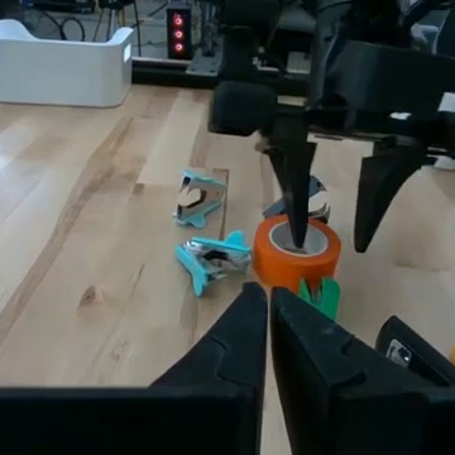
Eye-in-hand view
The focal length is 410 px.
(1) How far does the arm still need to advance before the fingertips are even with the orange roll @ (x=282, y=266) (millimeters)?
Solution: About 126 millimeters.
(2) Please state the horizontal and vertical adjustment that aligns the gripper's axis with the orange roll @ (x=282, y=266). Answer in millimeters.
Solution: Right: 20 millimeters / down: 48 millimeters.
